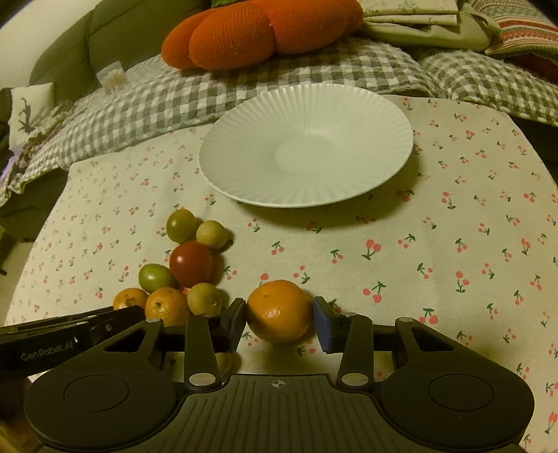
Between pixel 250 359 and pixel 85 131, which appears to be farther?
pixel 85 131

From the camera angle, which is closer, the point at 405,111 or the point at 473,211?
the point at 473,211

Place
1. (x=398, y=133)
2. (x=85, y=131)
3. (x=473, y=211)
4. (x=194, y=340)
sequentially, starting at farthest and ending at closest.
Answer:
(x=85, y=131)
(x=398, y=133)
(x=473, y=211)
(x=194, y=340)

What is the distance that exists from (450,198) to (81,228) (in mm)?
454

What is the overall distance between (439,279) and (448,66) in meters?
0.385

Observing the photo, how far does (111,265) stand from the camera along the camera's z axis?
244 millimetres

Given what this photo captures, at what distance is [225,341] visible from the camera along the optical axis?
94 millimetres

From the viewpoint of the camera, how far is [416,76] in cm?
27.6

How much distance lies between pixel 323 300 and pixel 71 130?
25.12 inches

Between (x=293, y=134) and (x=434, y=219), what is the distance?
182 millimetres

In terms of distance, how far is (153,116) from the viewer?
35.5cm

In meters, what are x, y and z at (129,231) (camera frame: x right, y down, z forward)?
(-0.173, -0.011, 0.266)

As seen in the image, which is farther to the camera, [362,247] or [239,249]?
[239,249]

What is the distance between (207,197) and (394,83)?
28.2 cm

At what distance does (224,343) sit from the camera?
0.094 m

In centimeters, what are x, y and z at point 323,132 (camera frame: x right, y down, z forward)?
(4.9, -12.4, 27.7)

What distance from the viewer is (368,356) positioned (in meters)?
0.067

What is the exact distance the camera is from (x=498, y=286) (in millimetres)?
148

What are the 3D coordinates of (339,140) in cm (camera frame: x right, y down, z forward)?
(6.4, -10.8, 26.3)

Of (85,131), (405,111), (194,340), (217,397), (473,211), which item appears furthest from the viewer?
(85,131)

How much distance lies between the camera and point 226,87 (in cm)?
33.2

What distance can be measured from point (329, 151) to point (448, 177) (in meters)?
0.129

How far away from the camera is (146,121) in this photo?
1.183 ft
